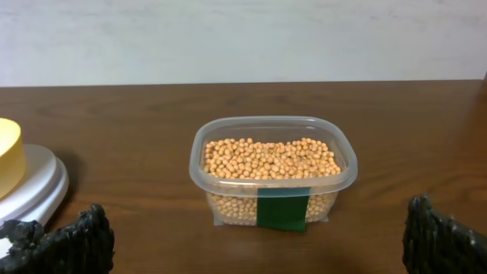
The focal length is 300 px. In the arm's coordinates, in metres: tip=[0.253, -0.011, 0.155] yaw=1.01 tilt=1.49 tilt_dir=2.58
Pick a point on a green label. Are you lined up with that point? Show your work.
Green label: pixel (282, 208)
Spot straight below the gripper: below the image
Error right in the image ≈ 0.027 m
Error up in the image ≈ 0.133 m
Image right, in the arm's axes = (cos(yaw), sin(yaw)) = (cos(1.01), sin(1.01)) = (0.532, 0.847)
Image up, in the arm's axes = (-sin(yaw), cos(yaw)) = (-0.847, 0.532)
Move = error right * image right + error up * image up = 0.027 * (0.532, 0.847) + 0.133 * (-0.847, 0.532) = (-0.098, 0.094) m
Goal = tip + move = (0.253, -0.011) + (-0.098, 0.094) = (0.155, 0.083) m
Length of the move = sqrt((-0.098)^2 + 0.094^2) = 0.136 m
Lined up (within 0.02 m)? 0.136 >= 0.02, so no
